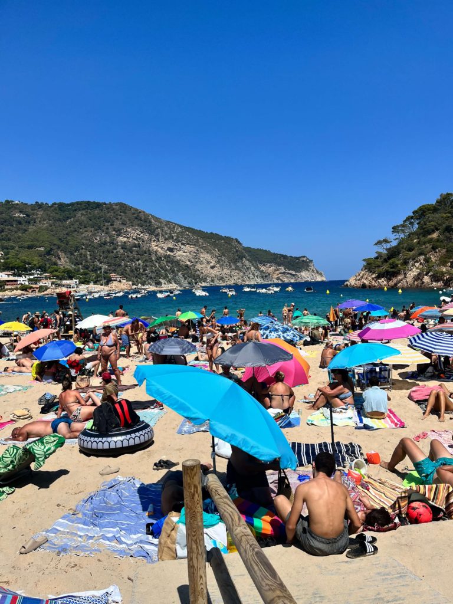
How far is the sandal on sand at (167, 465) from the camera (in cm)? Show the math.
Opposite edges: (153, 465), (177, 464)
Actual size ≈ 34.0 cm
Apparent size = √((177 - 153)² + (465 - 464)²) = 24 px
Focal length ≈ 400 px
Distance from the camera = focal length × actual size / apparent size = 400 × 34.0 / 24 = 566.7 cm
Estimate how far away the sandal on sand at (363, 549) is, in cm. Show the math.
Opposite edges: (346, 554), (377, 547)
Actual size ≈ 24.9 cm
Apparent size = √((377 - 346)² + (554 - 547)²) = 32 px
Distance from the camera = focal length × actual size / apparent size = 400 × 24.9 / 32 = 311.2 cm
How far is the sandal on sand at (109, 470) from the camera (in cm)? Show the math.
Opposite edges: (99, 472), (119, 468)
Actual size ≈ 28.8 cm
Apparent size = √((119 - 99)² + (472 - 468)²) = 20 px
Distance from the camera = focal length × actual size / apparent size = 400 × 28.8 / 20 = 576.0 cm
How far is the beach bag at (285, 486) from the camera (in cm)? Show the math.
Opposite edges: (280, 469), (289, 500)
Actual size ≈ 32.9 cm
Apparent size = √((289 - 280)² + (500 - 469)²) = 32 px
Distance from the camera = focal length × actual size / apparent size = 400 × 32.9 / 32 = 411.2 cm
